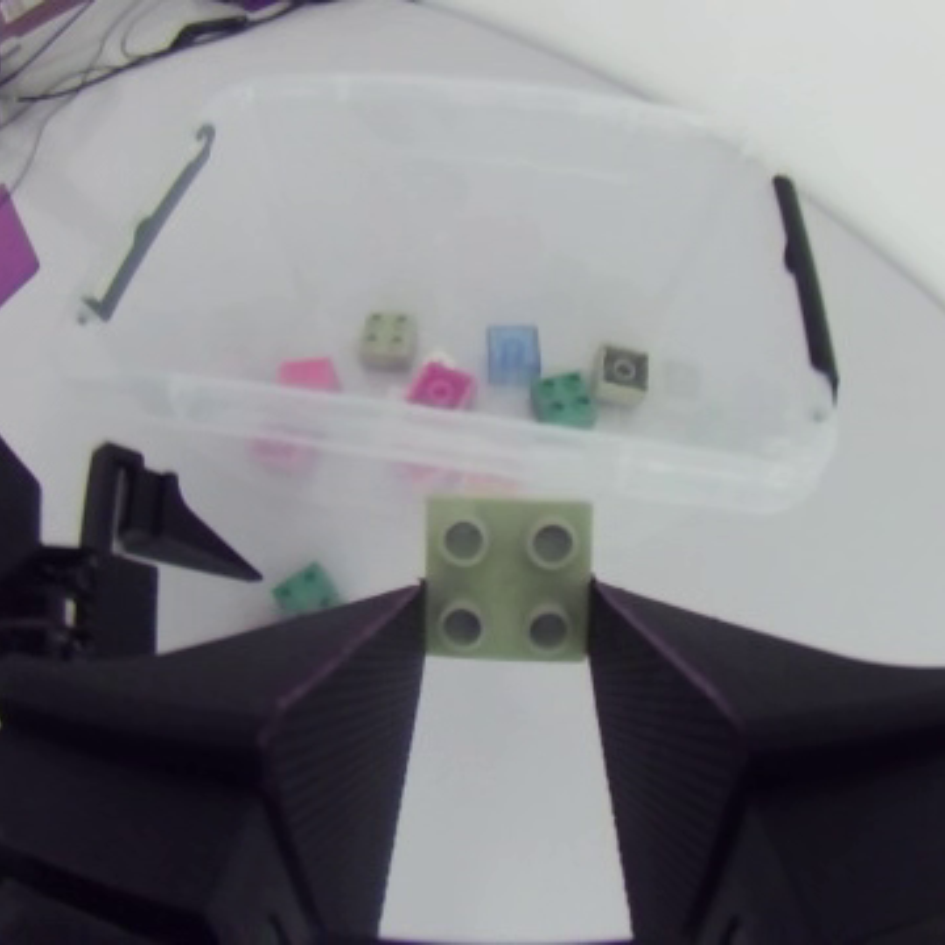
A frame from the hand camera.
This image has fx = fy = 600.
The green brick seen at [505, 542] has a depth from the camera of 105 mm.
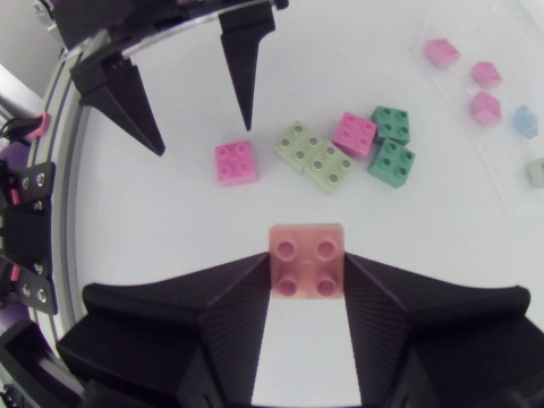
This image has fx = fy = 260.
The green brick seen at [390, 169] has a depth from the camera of 209 mm.
